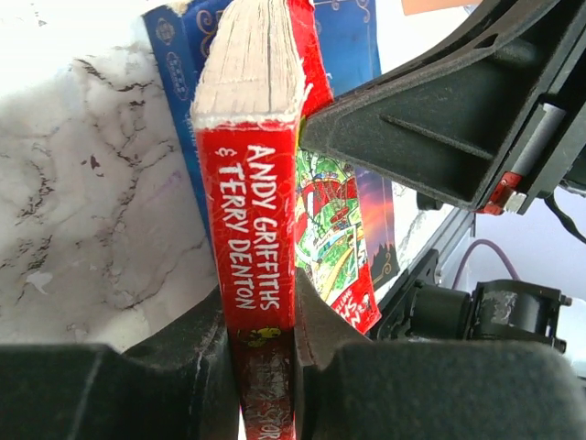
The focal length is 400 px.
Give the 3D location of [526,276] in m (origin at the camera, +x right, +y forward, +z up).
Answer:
(0.399, 0.680, -0.097)

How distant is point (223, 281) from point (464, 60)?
12.9cm

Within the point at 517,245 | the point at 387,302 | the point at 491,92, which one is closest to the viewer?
the point at 491,92

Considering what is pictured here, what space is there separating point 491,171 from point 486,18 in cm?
6.6

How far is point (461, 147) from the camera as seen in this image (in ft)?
0.542

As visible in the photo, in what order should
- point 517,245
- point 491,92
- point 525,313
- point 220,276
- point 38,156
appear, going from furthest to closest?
point 517,245 > point 525,313 > point 491,92 > point 38,156 > point 220,276

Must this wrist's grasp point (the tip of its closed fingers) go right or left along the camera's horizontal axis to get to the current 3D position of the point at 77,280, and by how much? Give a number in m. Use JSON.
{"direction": "left", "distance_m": 0.073}

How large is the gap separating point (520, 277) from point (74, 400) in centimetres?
77.7

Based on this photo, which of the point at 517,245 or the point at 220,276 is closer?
the point at 220,276

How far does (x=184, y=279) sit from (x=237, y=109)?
0.475 ft

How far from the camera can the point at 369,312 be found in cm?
24.0

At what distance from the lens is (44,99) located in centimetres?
13.3

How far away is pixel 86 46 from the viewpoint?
14.2cm

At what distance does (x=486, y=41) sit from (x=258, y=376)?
0.473 ft

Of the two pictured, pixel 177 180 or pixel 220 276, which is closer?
pixel 220 276

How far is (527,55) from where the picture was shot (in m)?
0.150

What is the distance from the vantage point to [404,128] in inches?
6.70

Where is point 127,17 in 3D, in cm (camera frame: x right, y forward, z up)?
(-6.5, 15.4, 7.9)

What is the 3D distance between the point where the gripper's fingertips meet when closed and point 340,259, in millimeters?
73

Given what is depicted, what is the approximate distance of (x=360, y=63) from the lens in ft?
0.803

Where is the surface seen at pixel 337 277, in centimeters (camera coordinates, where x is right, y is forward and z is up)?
(2.4, 21.4, -3.1)

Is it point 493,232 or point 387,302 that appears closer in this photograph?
point 387,302

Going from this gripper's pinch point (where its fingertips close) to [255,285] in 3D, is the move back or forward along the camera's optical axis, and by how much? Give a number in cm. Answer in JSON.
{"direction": "back", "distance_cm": 6.6}

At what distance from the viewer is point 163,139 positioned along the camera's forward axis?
17.4cm

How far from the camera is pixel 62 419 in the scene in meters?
0.031

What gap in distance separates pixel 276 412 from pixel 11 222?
0.345ft

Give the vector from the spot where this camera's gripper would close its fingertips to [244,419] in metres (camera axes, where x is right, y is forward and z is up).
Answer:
(-0.004, -0.039, -0.035)
